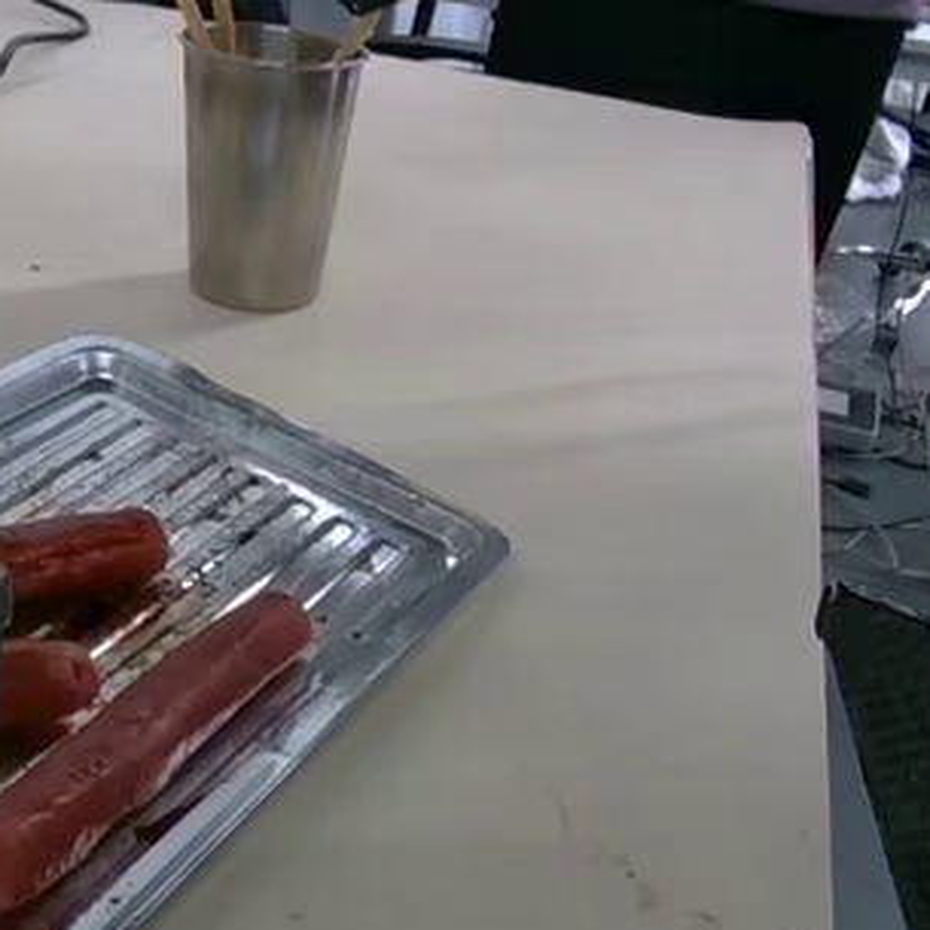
Would the horizontal pixel coordinate of the centre be smaller than that of the sausage? No.
If each object's y is its pixel distance from the top edge of the image, which is farther from zero, the metal cup or the sausage? The sausage.
A tight bounding box around the metal cup must grow to also include the sausage. Which side edge has to be pushed outward, the right or left one? Left.
With view-space z negative in front of the camera, would the metal cup or the sausage have a z of greater magnitude? Answer the metal cup or the sausage. The metal cup.
From the viewpoint of someone looking back toward the camera, is the metal cup on their left or right? Right.
